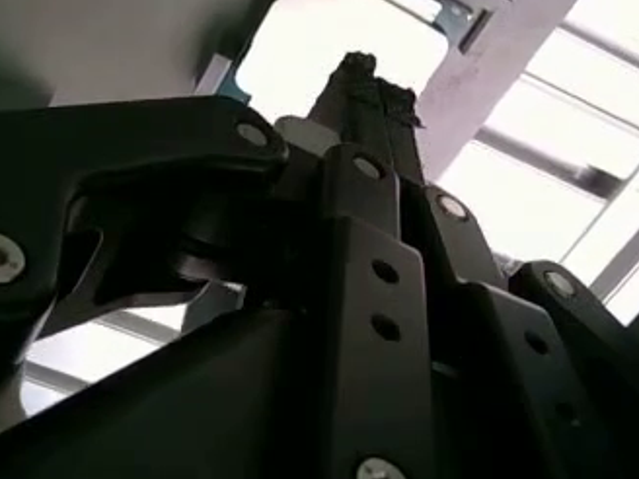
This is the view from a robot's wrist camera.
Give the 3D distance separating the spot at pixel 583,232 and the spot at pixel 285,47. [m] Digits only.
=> 0.118
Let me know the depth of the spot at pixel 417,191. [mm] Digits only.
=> 128
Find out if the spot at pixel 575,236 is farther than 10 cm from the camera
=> Yes.
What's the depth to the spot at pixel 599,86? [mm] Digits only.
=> 216
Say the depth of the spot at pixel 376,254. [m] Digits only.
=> 0.097
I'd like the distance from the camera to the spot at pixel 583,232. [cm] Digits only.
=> 24.7
